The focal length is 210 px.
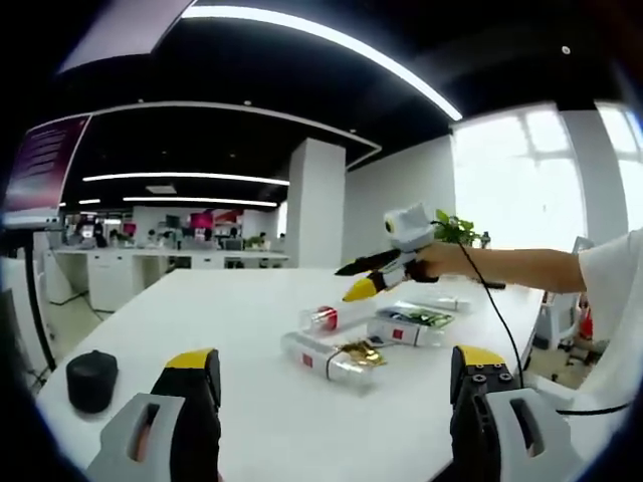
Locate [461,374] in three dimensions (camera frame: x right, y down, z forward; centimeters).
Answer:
(6.1, 5.7, 7.4)

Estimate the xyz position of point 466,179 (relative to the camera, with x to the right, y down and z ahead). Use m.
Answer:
(1.672, -0.912, 2.127)

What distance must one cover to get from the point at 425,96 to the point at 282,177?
3224 millimetres

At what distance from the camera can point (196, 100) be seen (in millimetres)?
1735

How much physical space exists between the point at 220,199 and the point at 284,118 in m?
3.232

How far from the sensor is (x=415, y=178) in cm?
279.3

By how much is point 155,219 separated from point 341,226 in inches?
182.36

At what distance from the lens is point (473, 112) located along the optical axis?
187.3 centimetres

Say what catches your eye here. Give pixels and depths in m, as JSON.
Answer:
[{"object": "red-capped tube", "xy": [336, 317], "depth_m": 0.348}, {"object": "white bench", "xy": [251, 422], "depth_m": 0.120}, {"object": "boxed product", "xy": [407, 328], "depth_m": 0.284}]

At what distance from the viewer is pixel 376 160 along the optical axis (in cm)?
350.4

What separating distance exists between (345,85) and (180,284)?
2564mm

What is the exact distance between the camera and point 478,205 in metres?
2.009

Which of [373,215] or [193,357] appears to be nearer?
[193,357]

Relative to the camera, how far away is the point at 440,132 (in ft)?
7.796

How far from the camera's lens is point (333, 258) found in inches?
124.52

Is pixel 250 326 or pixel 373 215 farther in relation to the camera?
pixel 373 215

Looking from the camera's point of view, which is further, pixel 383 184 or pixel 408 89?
pixel 383 184

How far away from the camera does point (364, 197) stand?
3.737 metres
